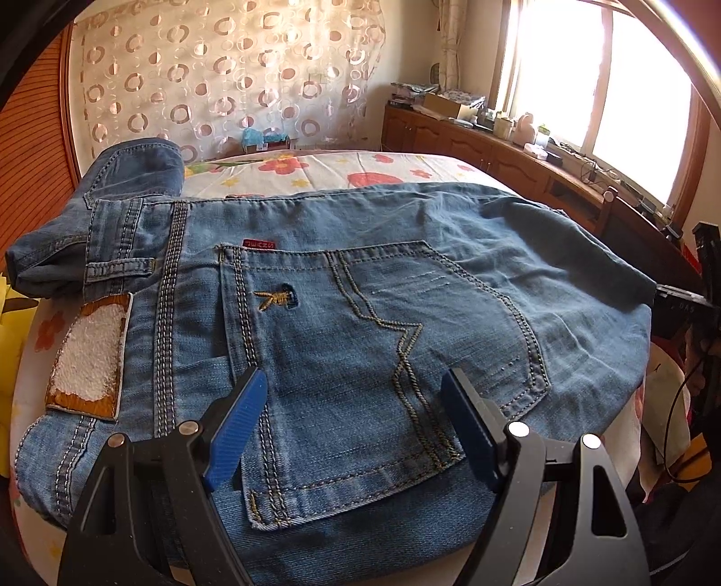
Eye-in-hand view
The depth gap between the back pocket at column 382, row 360 and the farther point at column 252, row 158 is 103 cm.
The z-distance from the camera to the point at column 358, row 498 is 8 cm.
Ranking the point at column 551, row 410 and the point at column 475, row 204 by depth, the farther comes out as the point at column 475, row 204.
The distance of the back pocket at column 382, row 360 from the point at column 380, row 518 is about 7 cm.
The z-distance from the camera to the point at column 380, row 518 is 8 cm.
From where the picture was taken, the point at column 148, row 377 is about 9 cm away.
The Euclidean distance from the point at column 551, row 410 to the point at column 148, row 377 measures 19 cm.
